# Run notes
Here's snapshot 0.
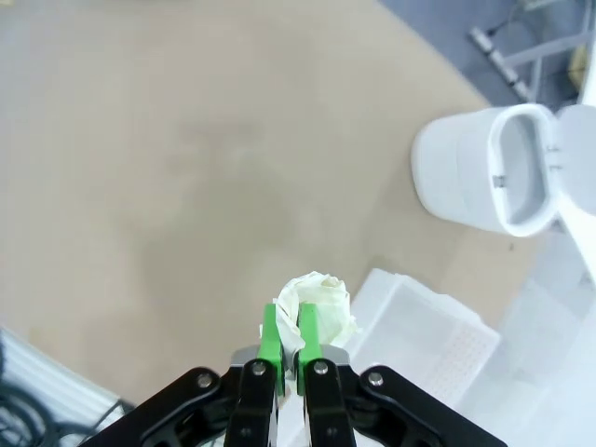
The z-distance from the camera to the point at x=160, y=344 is 0.359 m.
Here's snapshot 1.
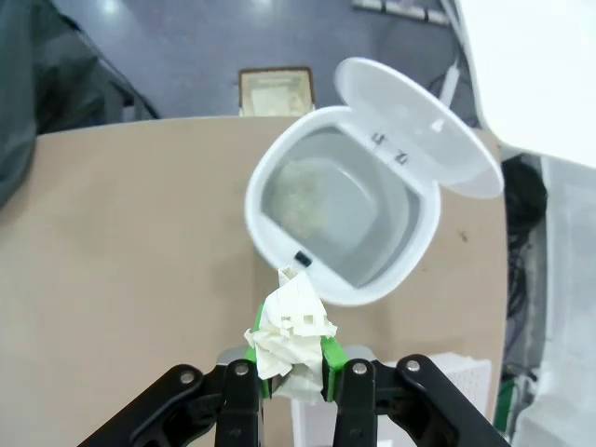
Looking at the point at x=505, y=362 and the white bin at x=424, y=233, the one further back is the point at x=505, y=362.
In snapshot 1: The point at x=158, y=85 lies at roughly 1.243 m from the camera.
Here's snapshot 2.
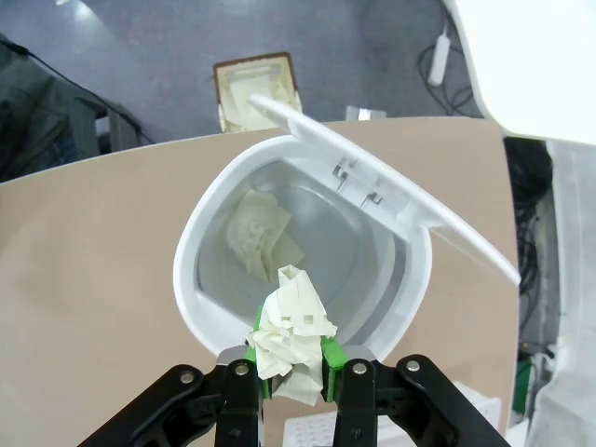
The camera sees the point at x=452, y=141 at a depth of 0.325 m.
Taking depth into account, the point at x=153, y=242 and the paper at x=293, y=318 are 0.222 m apart.
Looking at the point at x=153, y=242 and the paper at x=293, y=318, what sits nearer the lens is the paper at x=293, y=318.
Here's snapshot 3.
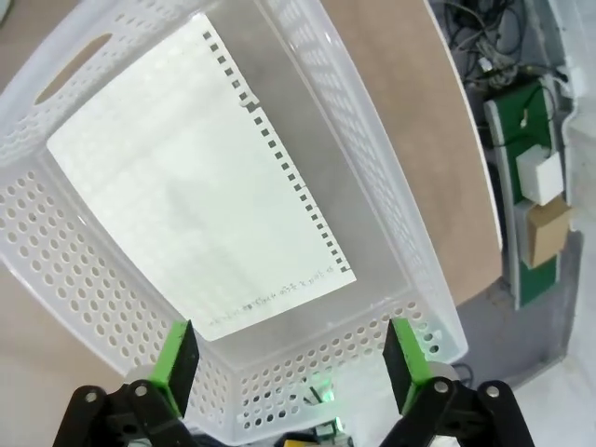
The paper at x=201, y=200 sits 0.216 m from the camera.
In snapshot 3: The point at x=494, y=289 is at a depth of 1.343 m.
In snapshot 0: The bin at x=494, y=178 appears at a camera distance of 0.270 m.
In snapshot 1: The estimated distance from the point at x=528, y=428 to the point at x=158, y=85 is 2.258 m.
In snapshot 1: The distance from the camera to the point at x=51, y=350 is 0.325 m.
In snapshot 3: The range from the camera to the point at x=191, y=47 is 0.167 m.
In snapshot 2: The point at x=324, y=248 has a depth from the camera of 0.310 m.
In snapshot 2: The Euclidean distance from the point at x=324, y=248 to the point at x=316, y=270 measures 0.022 m.
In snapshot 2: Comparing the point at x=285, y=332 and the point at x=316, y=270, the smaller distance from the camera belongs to the point at x=285, y=332.
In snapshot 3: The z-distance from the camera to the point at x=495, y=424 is 0.069 m.
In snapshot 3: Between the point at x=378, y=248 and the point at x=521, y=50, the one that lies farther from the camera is the point at x=521, y=50.
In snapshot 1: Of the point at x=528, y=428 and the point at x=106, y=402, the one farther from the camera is the point at x=528, y=428.
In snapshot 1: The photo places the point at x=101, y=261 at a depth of 0.339 m.
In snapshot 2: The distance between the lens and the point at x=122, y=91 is 1.161 m.
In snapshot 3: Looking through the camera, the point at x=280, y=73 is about 0.184 m away.
